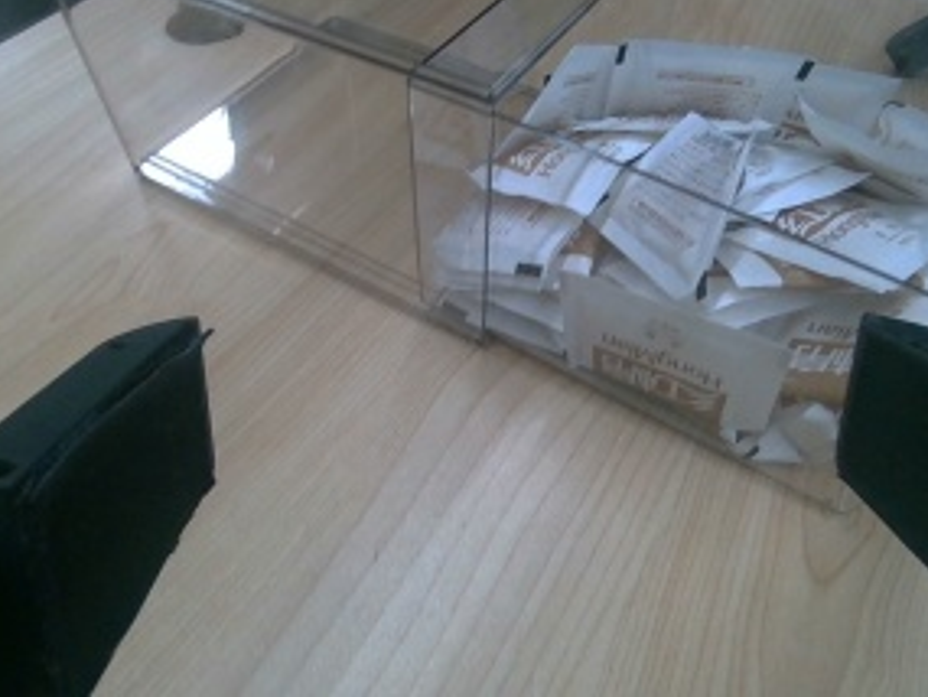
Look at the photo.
the white printed sachet seen at [708, 366] estimated length = 67 mm.
depth to the white printed sachet seen at [708, 366] = 209 mm.
